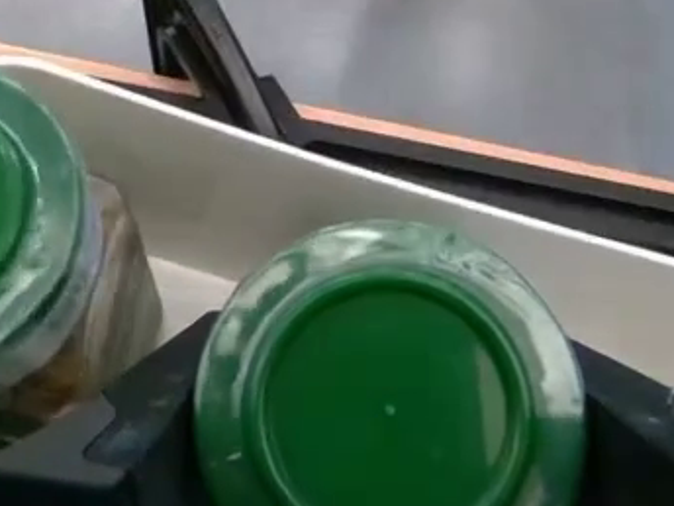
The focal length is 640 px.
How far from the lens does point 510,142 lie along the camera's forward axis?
124.6cm

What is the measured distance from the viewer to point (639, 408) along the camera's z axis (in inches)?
2.90

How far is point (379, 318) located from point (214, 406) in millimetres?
21

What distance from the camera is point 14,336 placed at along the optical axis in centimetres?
7.1

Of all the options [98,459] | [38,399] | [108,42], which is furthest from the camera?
[108,42]

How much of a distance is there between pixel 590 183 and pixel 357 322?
153 millimetres

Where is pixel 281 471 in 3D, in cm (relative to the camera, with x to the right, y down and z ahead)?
(-0.6, 2.4, 6.9)

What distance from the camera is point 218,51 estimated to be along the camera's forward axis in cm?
17.3

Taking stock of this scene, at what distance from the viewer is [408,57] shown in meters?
1.270

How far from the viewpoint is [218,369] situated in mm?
73

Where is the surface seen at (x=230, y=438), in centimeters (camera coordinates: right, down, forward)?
(-1.2, 2.1, 7.1)

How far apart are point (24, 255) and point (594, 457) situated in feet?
0.236

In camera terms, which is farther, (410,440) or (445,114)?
(445,114)

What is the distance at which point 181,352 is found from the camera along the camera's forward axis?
84mm

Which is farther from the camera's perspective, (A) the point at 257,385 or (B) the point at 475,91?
(B) the point at 475,91

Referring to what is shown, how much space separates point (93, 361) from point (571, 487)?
66mm

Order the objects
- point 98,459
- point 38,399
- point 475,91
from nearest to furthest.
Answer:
point 98,459 < point 38,399 < point 475,91

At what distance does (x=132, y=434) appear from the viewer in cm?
6.4

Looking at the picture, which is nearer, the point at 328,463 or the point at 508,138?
the point at 328,463

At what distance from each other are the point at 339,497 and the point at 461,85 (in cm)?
127.6

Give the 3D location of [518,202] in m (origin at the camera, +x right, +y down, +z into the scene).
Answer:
(0.055, -0.016, 0.198)

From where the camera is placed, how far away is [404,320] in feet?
0.241

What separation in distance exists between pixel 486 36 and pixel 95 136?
52.00 inches
